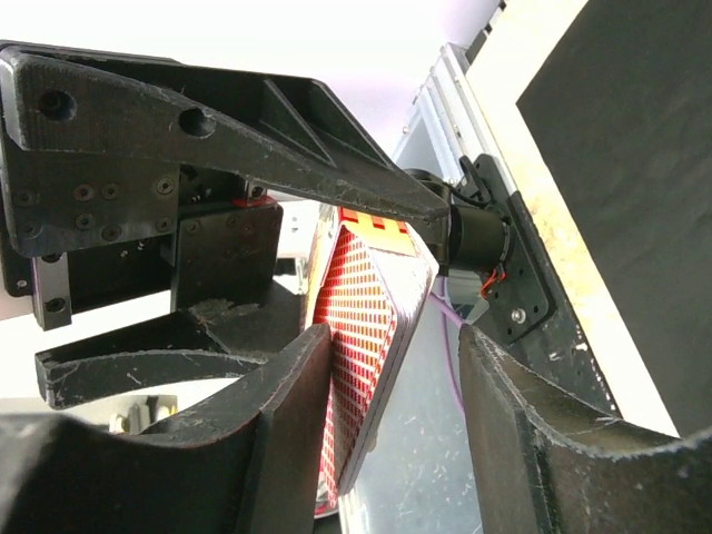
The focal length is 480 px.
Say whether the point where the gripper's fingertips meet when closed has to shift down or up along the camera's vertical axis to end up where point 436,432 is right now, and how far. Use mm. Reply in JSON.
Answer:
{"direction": "down", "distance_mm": 163}

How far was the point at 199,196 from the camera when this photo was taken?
198mm

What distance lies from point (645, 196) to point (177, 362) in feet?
1.069

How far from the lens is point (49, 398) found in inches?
6.70

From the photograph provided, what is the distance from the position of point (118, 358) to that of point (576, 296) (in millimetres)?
340

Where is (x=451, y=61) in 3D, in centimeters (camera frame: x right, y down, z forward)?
(12.0, -25.8, 60.1)

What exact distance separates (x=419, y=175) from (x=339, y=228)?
27.1 cm

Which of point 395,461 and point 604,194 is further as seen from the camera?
point 395,461

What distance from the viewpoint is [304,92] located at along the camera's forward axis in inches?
7.36

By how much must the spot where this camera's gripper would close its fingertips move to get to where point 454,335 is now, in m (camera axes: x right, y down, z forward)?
(0.099, 0.049, 0.388)

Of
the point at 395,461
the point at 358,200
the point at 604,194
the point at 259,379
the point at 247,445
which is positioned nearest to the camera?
the point at 247,445

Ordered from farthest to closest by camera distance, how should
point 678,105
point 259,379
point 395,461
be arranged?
1. point 395,461
2. point 678,105
3. point 259,379

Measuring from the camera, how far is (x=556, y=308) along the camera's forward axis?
0.401 m

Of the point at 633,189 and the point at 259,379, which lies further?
the point at 633,189

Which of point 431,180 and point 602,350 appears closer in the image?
point 602,350

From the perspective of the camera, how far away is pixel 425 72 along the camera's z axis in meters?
0.653

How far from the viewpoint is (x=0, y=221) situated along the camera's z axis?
0.513 ft

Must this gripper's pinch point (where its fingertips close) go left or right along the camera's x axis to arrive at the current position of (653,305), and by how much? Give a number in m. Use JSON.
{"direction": "right", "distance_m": 0.197}

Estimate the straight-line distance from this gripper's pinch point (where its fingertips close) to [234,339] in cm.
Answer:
7.0

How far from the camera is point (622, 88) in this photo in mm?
361

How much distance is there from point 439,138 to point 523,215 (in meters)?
0.200

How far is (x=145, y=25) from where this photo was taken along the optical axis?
0.570m

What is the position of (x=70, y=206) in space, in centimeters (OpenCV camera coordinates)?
(-8.7, -1.8, 15.5)

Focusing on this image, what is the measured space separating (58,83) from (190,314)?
9.8 cm

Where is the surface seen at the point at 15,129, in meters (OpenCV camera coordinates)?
(-0.085, -0.034, 0.128)

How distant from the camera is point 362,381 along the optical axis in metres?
0.129

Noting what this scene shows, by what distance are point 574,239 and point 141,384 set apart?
34.3cm
